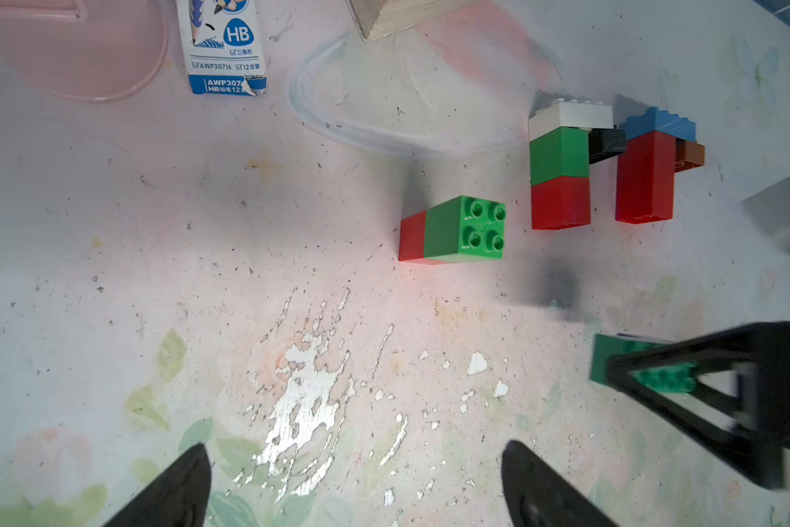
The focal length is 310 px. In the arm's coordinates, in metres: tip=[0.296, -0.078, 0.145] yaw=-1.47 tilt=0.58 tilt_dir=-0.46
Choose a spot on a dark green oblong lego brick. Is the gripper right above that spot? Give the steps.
Dark green oblong lego brick: at (561, 150)
Spot straight below the gripper: (294, 350)
Offset right in the image ~ 0.219 m
Offset up in the image ~ 0.151 m
Image right, in the arm's axes = (cos(yaw), sin(yaw)) = (cos(-1.47), sin(-1.47)) = (0.101, -0.995)
Image up, in the arm's axes = (-sin(yaw), cos(yaw)) = (0.995, 0.101)
Move = offset right * image right + offset up * image up = 0.219 * (0.101, -0.995) + 0.151 * (0.995, 0.101) = (0.172, -0.203) m
Target = tip + move = (0.296, -0.078) + (0.172, -0.203) = (0.468, -0.281) m
Distance to move = sqrt(0.172**2 + (-0.203)**2) = 0.266 m
Lined up (within 0.02 m)? 0.266 >= 0.02, so no
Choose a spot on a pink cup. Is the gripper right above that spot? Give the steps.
Pink cup: at (81, 34)
Spot straight below the gripper: (294, 350)
Offset right in the image ~ -0.104 m
Offset up in the image ~ 0.154 m
Image right, in the arm's axes = (cos(yaw), sin(yaw)) = (cos(-1.47), sin(-1.47)) = (0.101, -0.995)
Image up, in the arm's axes = (-sin(yaw), cos(yaw)) = (0.995, 0.101)
Move = offset right * image right + offset up * image up = -0.104 * (0.101, -0.995) + 0.154 * (0.995, 0.101) = (0.143, 0.119) m
Target = tip + move = (0.296, -0.078) + (0.143, 0.119) = (0.439, 0.041) m
Distance to move = sqrt(0.143**2 + 0.119**2) = 0.186 m
Lined up (within 0.02 m)? 0.186 >= 0.02, so no
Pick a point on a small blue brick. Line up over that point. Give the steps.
Small blue brick: at (658, 120)
Spot straight below the gripper: (294, 350)
Offset right in the image ~ 0.342 m
Offset up in the image ~ 0.192 m
Image right, in the arm's axes = (cos(yaw), sin(yaw)) = (cos(-1.47), sin(-1.47)) = (0.101, -0.995)
Image up, in the arm's axes = (-sin(yaw), cos(yaw)) = (0.995, 0.101)
Move = offset right * image right + offset up * image up = 0.342 * (0.101, -0.995) + 0.192 * (0.995, 0.101) = (0.226, -0.321) m
Target = tip + move = (0.296, -0.078) + (0.226, -0.321) = (0.522, -0.399) m
Distance to move = sqrt(0.226**2 + (-0.321)**2) = 0.393 m
Lined up already (within 0.02 m)? 0.393 >= 0.02, so no
